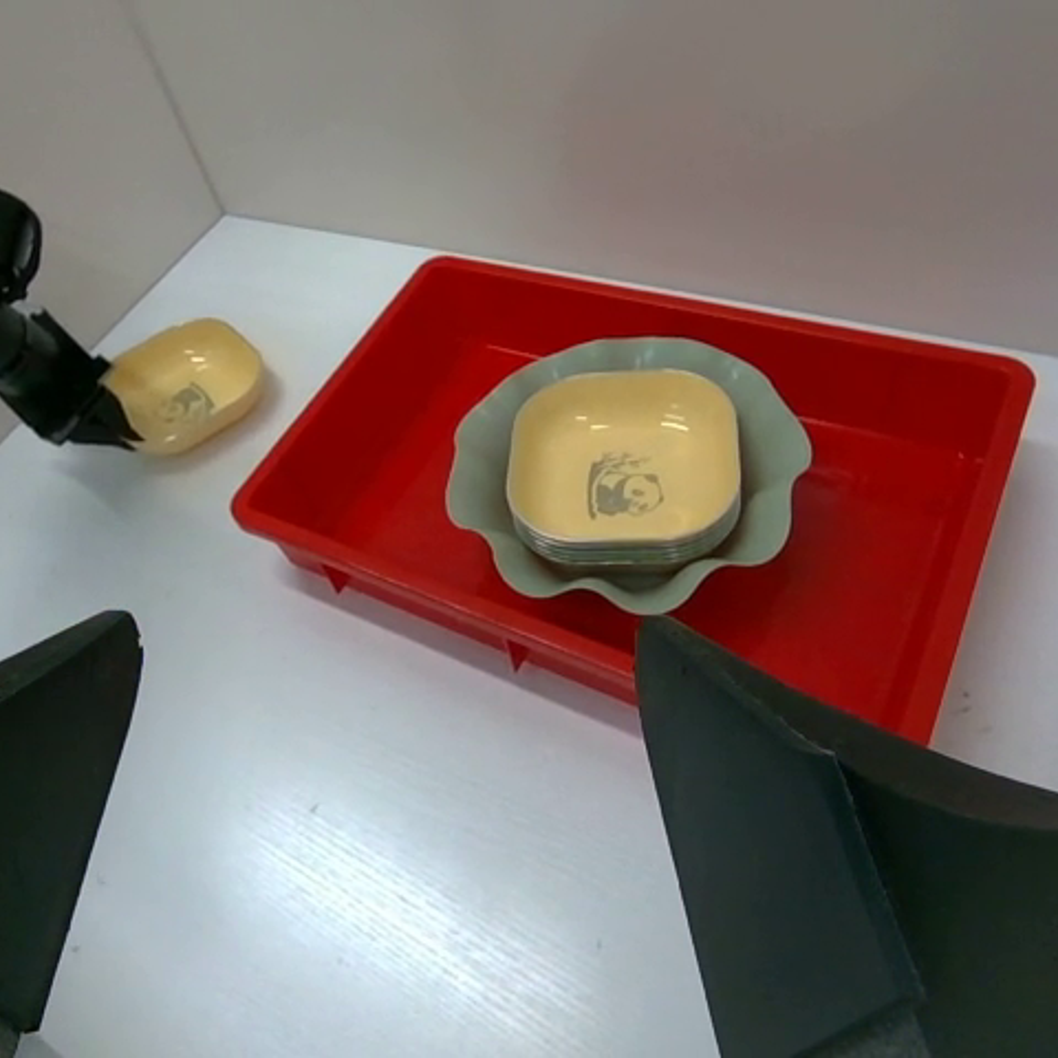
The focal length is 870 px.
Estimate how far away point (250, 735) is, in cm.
57.3
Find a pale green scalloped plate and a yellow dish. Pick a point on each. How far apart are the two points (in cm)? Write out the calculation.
Pale green scalloped plate: at (776, 452), depth ≈ 53.4 cm
Yellow dish: at (624, 457), depth ≈ 59.2 cm
Offset across the image ≈ 8.1 cm
Depth offset = 59.2 − 53.4 = 5.8 cm
Straight-line distance = √(offset across the image² + depth offset²) = √(8.1² + 5.8²) = 10.0 cm
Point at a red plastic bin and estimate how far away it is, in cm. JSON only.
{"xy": [854, 616], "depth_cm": 52.1}
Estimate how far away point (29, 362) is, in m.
0.627
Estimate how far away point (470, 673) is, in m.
0.563
